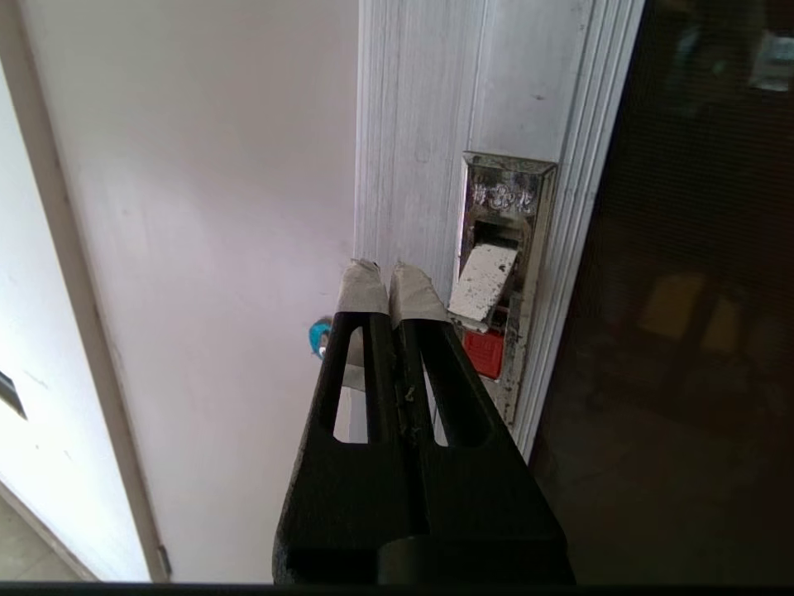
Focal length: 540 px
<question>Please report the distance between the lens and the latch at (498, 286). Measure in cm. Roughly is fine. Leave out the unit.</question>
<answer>17</answer>
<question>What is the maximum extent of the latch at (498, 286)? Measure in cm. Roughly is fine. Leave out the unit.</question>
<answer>3</answer>
